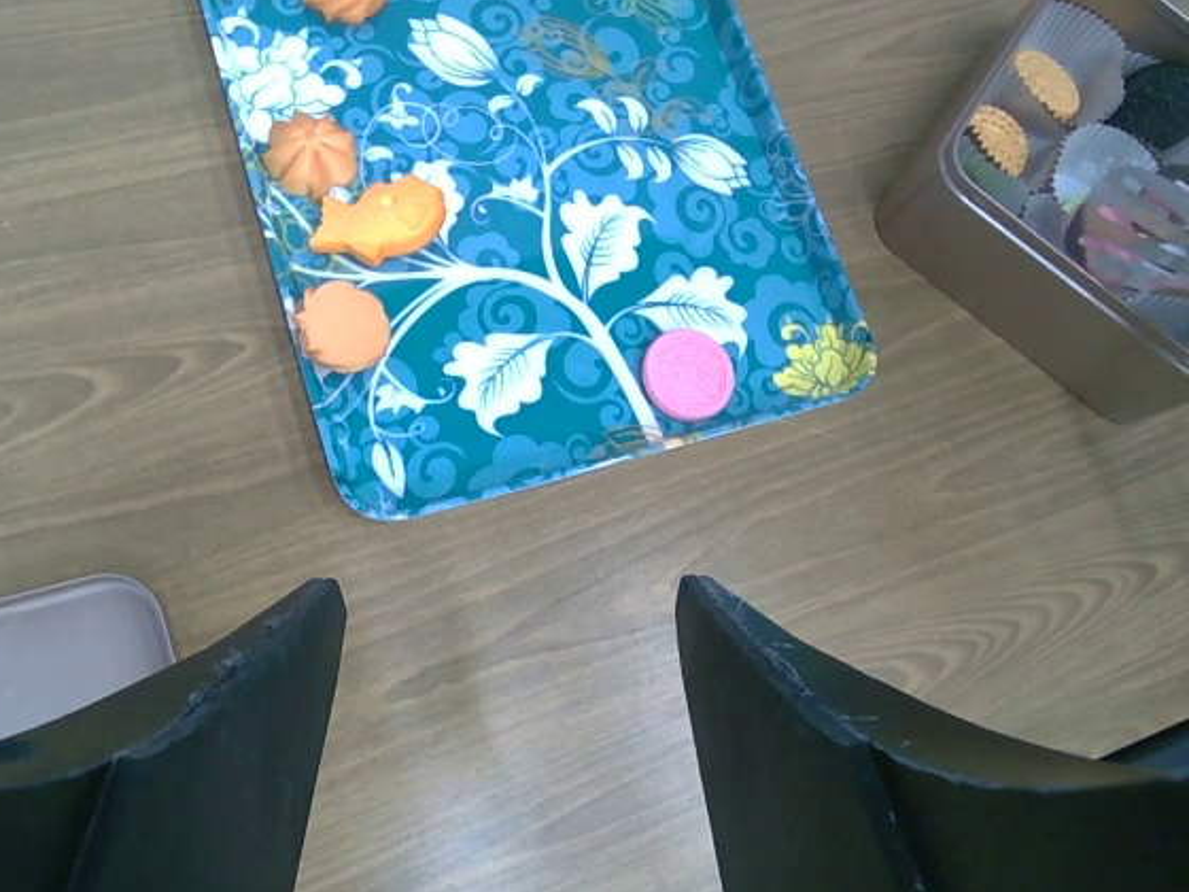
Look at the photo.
<question>Seen from the wrist camera, is moving the pink cookie toward the grey container @ (x=973, y=249) a move to the right or to the left?
A. right
B. left</question>
<answer>A</answer>
<question>From what you can see, is the pink cookie too wide to fit between fingers opened to 0.08 m?
A. No
B. Yes</question>
<answer>A</answer>
<question>With respect to the picture, does the tray @ (x=597, y=130) head down or up to reach the pink cookie?
A. down
B. up</question>
<answer>A</answer>
